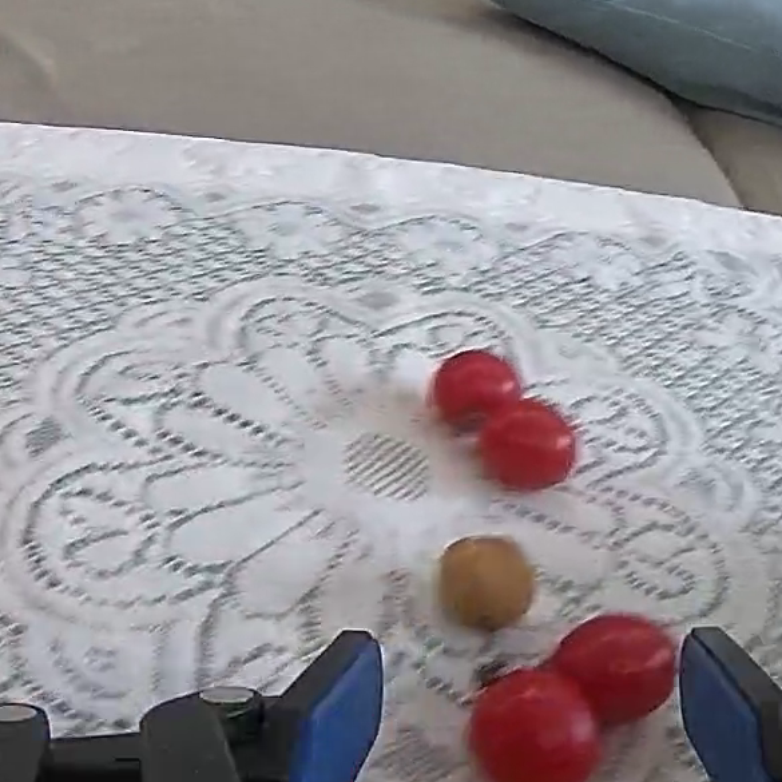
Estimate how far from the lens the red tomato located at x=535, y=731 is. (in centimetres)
22.0 cm.
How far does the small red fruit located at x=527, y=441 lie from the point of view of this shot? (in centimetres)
32.0 cm.
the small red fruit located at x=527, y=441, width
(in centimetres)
3.2 cm.
